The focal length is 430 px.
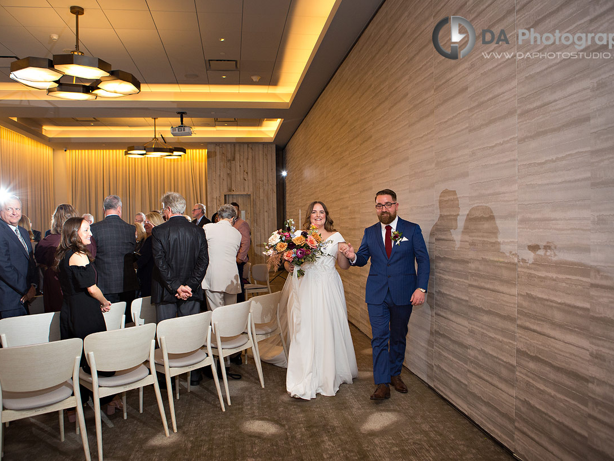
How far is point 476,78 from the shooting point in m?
3.25

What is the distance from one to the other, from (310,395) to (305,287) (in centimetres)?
96

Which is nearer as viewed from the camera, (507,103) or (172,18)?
(507,103)

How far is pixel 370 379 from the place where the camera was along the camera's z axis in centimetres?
431

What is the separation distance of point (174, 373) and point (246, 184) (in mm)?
11165

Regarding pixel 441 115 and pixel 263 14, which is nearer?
pixel 441 115

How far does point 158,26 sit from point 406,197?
4483mm

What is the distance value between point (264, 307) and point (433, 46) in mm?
2897

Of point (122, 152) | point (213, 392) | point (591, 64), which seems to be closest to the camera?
point (591, 64)

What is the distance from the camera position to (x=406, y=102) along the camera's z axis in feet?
15.0

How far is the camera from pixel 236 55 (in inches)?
299

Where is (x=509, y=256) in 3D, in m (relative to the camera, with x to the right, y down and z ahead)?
(1.34, 0.17, 2.86)

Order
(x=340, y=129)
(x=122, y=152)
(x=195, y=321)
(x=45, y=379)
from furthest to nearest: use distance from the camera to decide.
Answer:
(x=122, y=152) > (x=340, y=129) > (x=195, y=321) > (x=45, y=379)

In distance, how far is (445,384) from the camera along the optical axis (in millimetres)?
3758

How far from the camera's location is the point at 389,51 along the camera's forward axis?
4979mm

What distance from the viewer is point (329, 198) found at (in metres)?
8.13

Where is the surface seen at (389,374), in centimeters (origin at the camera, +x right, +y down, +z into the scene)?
(72, 126, 380)

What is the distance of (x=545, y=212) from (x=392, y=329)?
184cm

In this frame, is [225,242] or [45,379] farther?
[225,242]

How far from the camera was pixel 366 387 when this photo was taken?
4093 millimetres

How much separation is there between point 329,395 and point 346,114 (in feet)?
14.7

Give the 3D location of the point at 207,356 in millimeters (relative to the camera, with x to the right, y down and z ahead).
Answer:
(-842, 1070, 3677)

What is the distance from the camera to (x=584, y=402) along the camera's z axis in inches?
89.1
